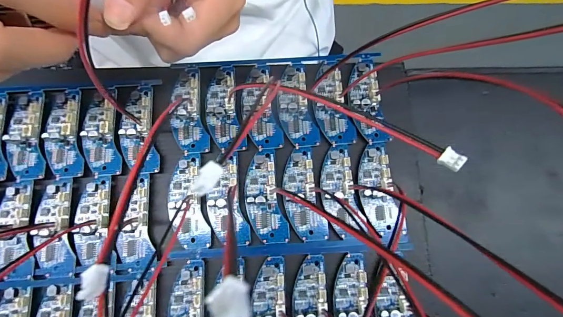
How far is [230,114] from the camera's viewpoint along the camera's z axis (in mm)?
225

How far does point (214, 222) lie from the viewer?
210 mm

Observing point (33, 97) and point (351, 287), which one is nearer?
point (351, 287)

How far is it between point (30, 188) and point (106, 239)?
0.065 m

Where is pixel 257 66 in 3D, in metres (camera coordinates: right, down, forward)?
(-0.018, -0.069, 0.235)

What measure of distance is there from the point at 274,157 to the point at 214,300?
0.100 m

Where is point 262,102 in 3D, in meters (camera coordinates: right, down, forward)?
(-0.013, -0.040, 0.223)

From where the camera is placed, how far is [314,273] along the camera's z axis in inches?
7.92

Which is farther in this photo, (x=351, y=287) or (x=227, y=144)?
(x=227, y=144)

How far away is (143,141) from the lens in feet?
0.724

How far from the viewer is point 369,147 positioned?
0.219m

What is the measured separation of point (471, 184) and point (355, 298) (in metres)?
0.118

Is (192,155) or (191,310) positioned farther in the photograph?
(192,155)

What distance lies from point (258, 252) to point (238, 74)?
5.04 inches

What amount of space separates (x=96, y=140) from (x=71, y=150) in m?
0.018

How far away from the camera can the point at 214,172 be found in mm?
216

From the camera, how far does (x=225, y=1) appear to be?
0.178 m

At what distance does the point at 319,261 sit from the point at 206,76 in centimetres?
15.4

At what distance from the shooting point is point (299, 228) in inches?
8.26

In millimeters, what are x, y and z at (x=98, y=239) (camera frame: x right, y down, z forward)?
(-120, 53, 205)

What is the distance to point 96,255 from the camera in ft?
0.669
